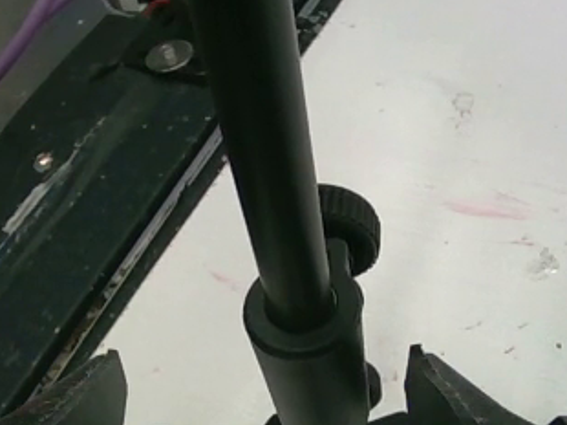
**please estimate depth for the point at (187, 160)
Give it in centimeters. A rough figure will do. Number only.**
40

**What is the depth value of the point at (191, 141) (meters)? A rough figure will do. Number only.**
0.40

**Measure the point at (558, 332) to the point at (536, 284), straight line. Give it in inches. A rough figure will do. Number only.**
1

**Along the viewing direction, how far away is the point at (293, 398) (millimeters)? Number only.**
131

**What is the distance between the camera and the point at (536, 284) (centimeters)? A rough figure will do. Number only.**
30

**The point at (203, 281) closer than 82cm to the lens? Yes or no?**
Yes

